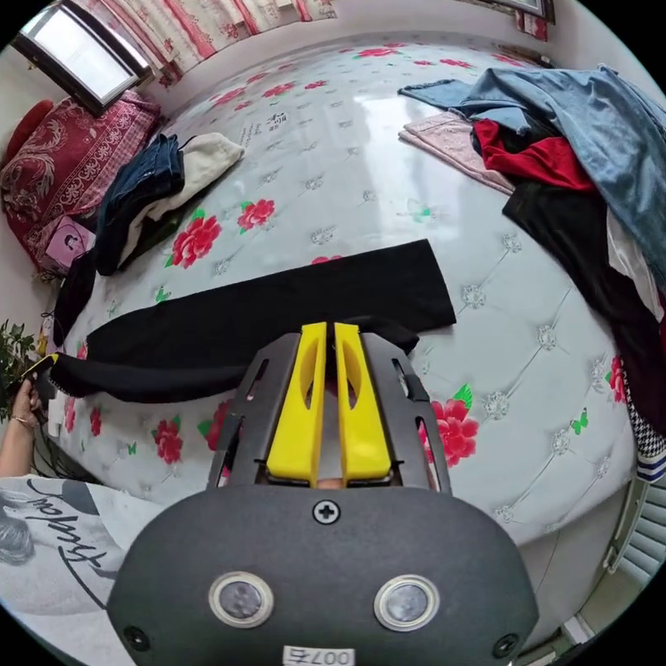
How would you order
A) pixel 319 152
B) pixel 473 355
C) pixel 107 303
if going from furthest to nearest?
pixel 107 303 → pixel 319 152 → pixel 473 355

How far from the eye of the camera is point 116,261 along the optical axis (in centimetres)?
47.2

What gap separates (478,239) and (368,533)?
15.65 inches

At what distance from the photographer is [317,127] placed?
18.92 inches

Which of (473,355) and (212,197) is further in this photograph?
(212,197)

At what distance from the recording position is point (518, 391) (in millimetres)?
249

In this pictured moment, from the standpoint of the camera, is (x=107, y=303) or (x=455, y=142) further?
(x=107, y=303)

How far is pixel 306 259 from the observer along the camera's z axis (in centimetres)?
37.1

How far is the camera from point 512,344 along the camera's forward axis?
0.870 feet

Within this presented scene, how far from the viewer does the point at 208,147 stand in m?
0.494

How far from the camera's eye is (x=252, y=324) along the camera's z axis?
1.173ft

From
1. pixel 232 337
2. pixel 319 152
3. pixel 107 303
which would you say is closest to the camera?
pixel 232 337

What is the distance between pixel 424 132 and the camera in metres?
0.382

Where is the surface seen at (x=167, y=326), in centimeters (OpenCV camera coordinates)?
(-34.0, -1.3, 40.9)

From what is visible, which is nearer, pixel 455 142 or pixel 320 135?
pixel 455 142

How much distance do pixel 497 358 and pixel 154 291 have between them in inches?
27.09

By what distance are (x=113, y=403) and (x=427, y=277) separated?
730 mm

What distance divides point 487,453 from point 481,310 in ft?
0.617

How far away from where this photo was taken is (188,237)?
1.556ft

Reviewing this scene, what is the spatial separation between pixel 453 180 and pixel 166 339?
0.640 meters

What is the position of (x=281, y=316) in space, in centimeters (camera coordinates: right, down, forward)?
(-7.9, -2.5, 34.9)

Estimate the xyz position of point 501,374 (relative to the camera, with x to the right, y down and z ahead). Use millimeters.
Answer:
(221, 54, 260)

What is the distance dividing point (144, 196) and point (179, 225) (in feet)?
0.416
